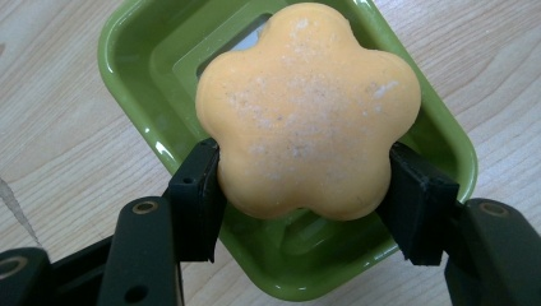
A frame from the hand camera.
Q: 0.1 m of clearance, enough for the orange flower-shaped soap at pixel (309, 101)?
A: yes
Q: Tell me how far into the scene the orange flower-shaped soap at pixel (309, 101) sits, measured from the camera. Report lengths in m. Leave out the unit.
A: 0.070
